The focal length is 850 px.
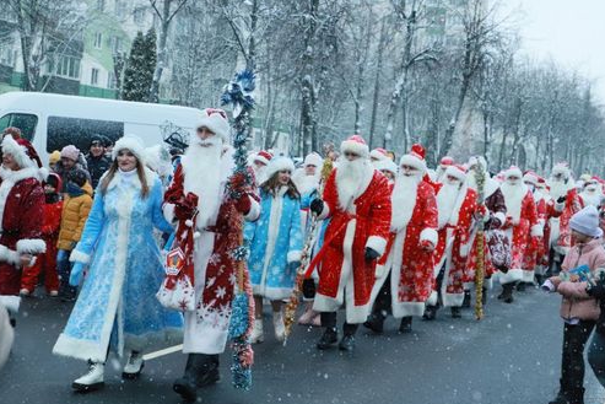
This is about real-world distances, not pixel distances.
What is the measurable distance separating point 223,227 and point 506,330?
17.3 ft

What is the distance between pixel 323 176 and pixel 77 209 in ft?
10.9

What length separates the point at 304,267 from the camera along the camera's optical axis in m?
7.84

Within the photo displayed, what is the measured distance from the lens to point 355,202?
8.28 m

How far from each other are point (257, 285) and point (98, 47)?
159 ft

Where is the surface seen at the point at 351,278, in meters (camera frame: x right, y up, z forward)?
(0.48, -0.75, 8.35)

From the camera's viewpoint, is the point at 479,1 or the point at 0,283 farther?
the point at 479,1

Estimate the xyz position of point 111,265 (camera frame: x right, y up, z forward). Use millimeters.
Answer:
(-1374, -458, 6174)

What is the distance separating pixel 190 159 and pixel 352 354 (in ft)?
9.88

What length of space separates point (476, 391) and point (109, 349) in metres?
3.02

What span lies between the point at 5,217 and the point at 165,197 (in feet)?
4.89

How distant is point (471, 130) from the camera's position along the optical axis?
76958 millimetres

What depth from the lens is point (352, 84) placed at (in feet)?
164

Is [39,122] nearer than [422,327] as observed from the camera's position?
No

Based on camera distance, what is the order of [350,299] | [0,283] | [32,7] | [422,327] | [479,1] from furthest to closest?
[479,1], [32,7], [422,327], [350,299], [0,283]

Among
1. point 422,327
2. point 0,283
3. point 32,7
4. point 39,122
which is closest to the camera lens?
point 0,283

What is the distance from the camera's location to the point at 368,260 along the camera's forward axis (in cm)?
828

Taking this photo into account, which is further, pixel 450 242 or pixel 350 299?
pixel 450 242

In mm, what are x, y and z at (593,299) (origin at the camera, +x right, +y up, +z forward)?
(2166, -722, 6292)

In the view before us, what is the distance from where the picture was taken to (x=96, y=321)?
238 inches

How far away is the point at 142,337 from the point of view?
6315 mm

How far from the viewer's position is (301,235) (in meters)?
8.61

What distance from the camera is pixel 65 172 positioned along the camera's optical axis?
34.5ft
